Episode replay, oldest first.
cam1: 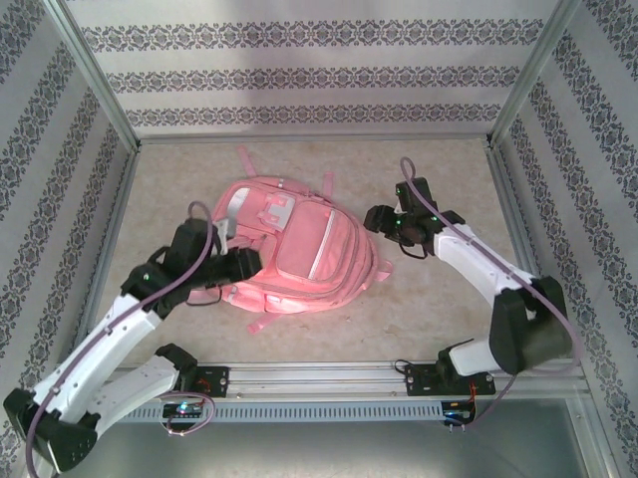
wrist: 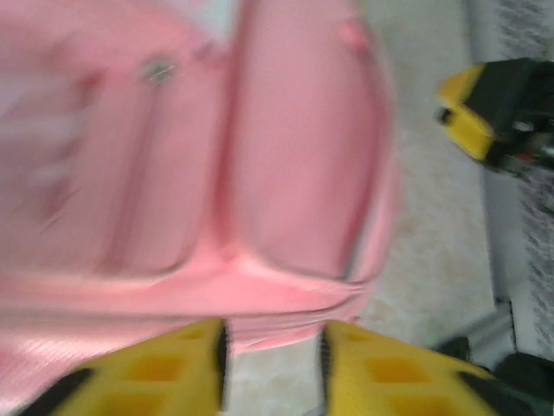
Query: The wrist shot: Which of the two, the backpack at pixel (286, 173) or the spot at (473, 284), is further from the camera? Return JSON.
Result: {"result": "spot at (473, 284)"}
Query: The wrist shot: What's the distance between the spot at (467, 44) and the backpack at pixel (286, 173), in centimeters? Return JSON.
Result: {"result_cm": 67.3}
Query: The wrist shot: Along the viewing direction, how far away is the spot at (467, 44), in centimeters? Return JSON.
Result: {"result_cm": 67.6}
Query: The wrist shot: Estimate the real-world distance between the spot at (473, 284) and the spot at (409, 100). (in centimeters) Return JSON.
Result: {"result_cm": 34.4}
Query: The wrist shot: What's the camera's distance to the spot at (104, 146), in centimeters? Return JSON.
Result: {"result_cm": 15.9}
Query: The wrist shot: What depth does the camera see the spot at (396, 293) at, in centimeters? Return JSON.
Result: {"result_cm": 46.0}
